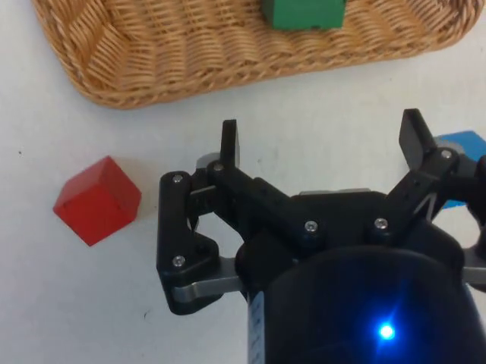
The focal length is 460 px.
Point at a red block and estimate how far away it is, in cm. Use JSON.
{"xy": [97, 200], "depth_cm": 38.7}
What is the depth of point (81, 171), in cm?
42.7
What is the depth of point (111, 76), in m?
0.342
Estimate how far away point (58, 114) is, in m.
0.400
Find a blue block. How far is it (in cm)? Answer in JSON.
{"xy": [472, 144], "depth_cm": 41.4}
